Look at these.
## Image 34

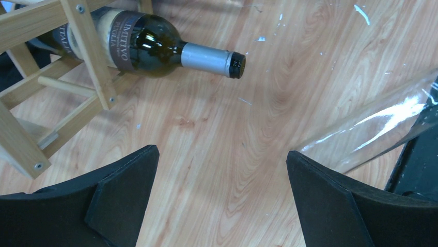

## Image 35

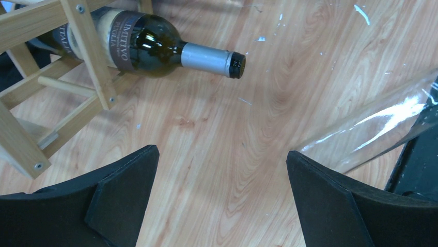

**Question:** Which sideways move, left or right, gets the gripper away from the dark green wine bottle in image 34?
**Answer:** right

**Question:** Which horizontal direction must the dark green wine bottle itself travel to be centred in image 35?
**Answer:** right

